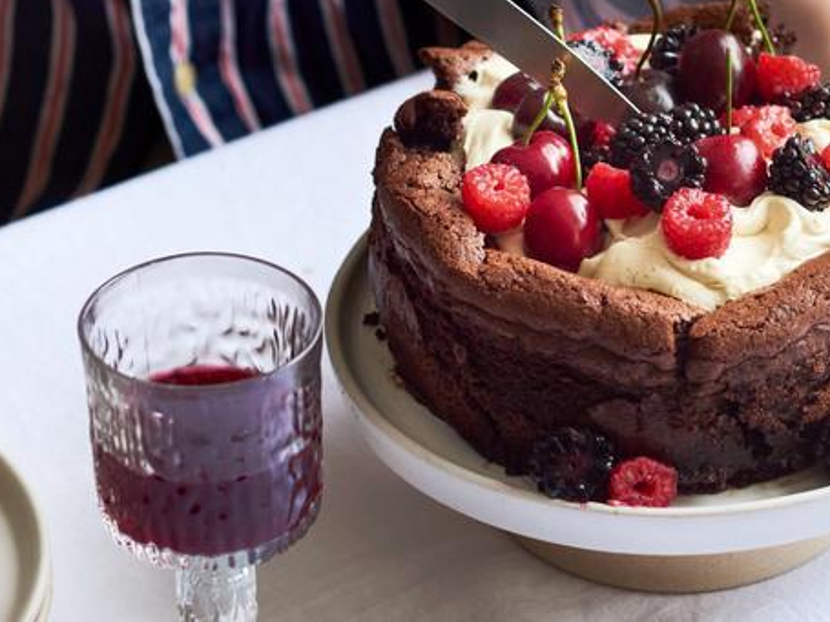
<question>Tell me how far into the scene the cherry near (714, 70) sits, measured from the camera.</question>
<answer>958 mm</answer>
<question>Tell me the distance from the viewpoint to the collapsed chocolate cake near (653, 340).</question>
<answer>846 mm</answer>
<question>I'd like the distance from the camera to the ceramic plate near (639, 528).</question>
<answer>839 mm</answer>
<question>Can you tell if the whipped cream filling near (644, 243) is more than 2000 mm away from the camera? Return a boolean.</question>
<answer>false</answer>
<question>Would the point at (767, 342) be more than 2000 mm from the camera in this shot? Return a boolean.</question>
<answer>false</answer>
